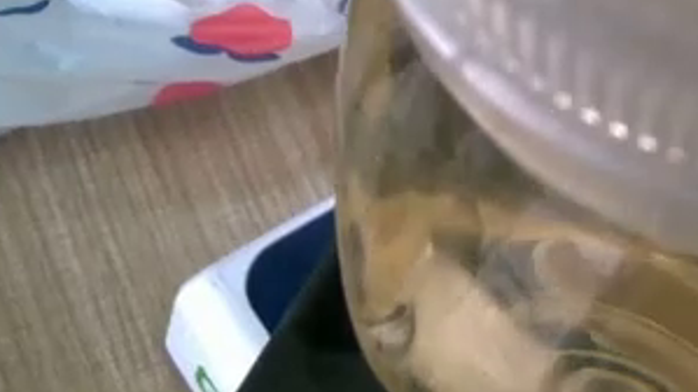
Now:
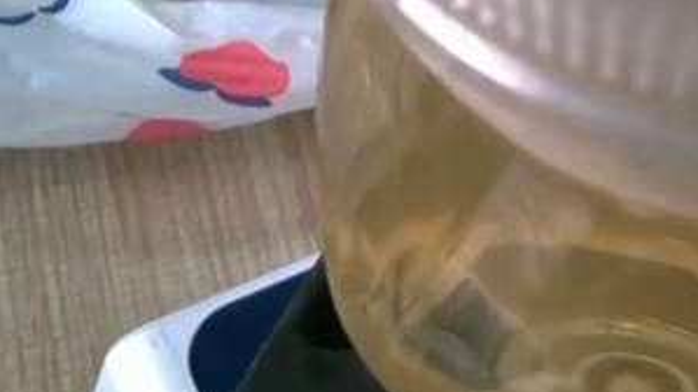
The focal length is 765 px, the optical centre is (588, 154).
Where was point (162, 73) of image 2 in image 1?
[175, 41]
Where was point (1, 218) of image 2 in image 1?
[54, 188]
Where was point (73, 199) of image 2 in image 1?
[114, 163]
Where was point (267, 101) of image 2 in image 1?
[274, 55]
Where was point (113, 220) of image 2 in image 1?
[152, 178]
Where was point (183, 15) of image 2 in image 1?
out of view
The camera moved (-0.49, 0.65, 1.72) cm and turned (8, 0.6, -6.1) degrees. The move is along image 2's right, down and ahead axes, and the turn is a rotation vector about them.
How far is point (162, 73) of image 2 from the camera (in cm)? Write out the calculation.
Same point in image 1: (175, 41)
Lens distortion: small
Corrected for the turn = (175, 41) rotated by (-8, -0.6, 6.1) degrees = (179, 105)
Shift in y = 105 - 73 = 32 px
Pixels from centre = 105 - 154 = -49 px
Depth = (focal length * move down - pixels from centre * move ahead) / shift = (765 * 0.65 - (-49) * 1.72) / 32 = (497.25 - (-84.28)) / 32 = 581.53 / 32 = 18.2 cm
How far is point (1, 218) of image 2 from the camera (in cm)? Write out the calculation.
Same point in image 1: (54, 188)
Lens distortion: too large to triangulate
Estimated depth ≈ 20.1 cm
